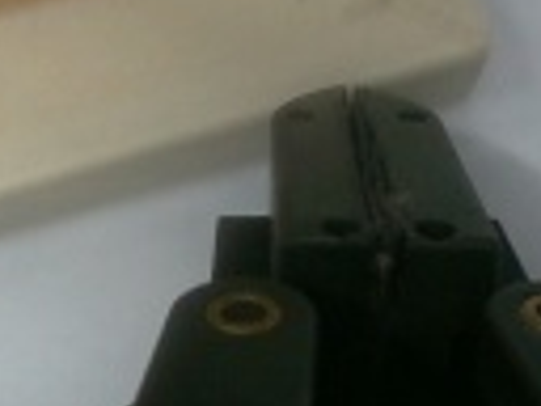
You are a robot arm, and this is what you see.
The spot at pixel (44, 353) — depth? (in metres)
The camera is 0.108 metres from the spot at pixel (44, 353).
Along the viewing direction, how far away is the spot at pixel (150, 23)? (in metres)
I'd say 0.127 metres.
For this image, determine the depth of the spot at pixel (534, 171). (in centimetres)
The camera is 12.9 centimetres from the spot at pixel (534, 171).
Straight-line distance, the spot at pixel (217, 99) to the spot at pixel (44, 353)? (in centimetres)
That's roughly 3.7 centimetres.
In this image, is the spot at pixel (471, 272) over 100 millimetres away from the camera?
No
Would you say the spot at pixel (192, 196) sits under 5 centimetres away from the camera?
No
